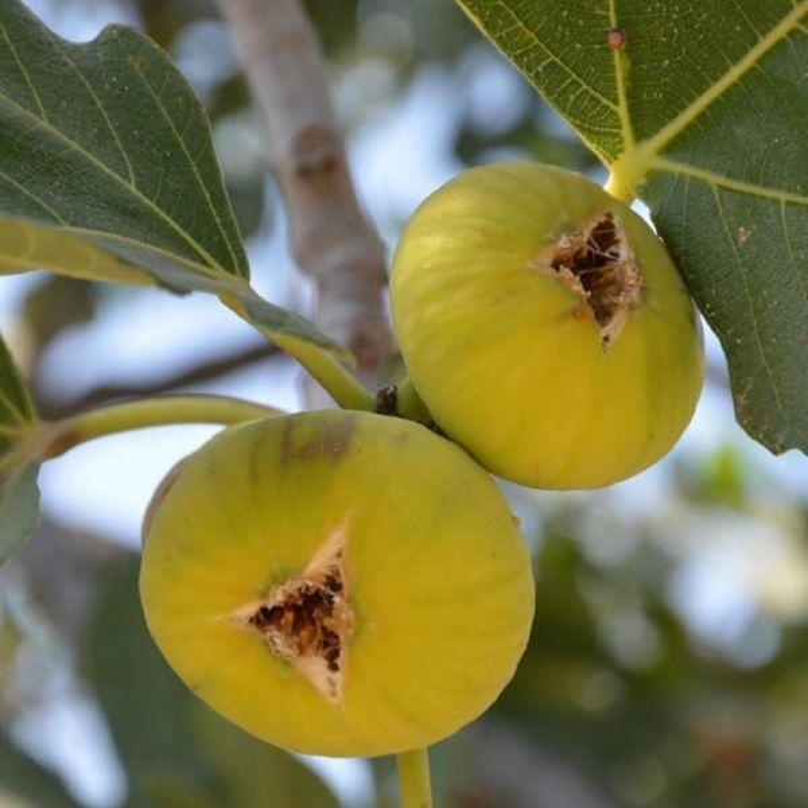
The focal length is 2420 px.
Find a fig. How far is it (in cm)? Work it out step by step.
Location: (337, 583)
Opposite edges: (146, 535), (528, 629)
Size in pixels = √((528 - 146)² + (629 - 535)²) = 393 px
True size ≈ 4.8 cm
Depth = focal length × true size / size in pixels = 2420 × 4.8 / 393 = 29.6 cm
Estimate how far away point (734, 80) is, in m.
0.336
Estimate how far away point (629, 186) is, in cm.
34.6
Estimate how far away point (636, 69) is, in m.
0.343
